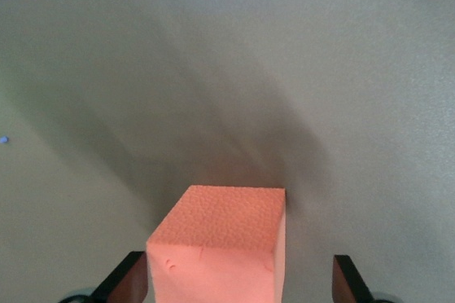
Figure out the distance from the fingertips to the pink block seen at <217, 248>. It measures 3.9cm.
